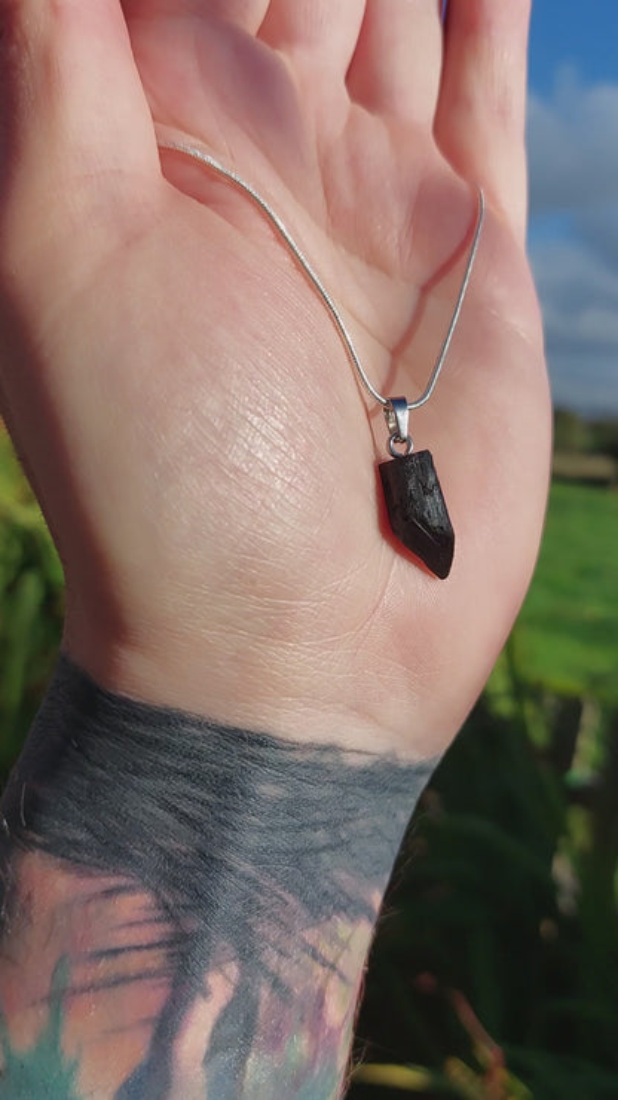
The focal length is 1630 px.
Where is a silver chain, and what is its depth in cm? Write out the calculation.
Location: (318, 283)
Edges: (161, 137), (446, 354)
Size in pixels = sqrt((446 - 161)**2 + (354 - 137)**2) = 358 px
Real size ~ 5.9 cm
Distance = focal length * real size / size in pixels = 1630 * 5.9 / 358 = 26.9 cm
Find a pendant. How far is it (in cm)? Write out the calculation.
Location: (415, 497)
Edges: (391, 399), (441, 578)
Size in pixels = sqrt((441 - 391)**2 + (578 - 399)**2) = 186 px
Real size ~ 3.0 cm
Distance = focal length * real size / size in pixels = 1630 * 3.0 / 186 = 26.3 cm
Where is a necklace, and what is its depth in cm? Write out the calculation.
Location: (404, 463)
Edges: (181, 141), (449, 570)
Size in pixels = sqrt((449 - 181)**2 + (570 - 141)**2) = 506 px
Real size ~ 8.2 cm
Distance = focal length * real size / size in pixels = 1630 * 8.2 / 506 = 26.4 cm
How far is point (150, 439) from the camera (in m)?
0.243
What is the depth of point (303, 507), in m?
0.256
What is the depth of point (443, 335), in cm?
29.4
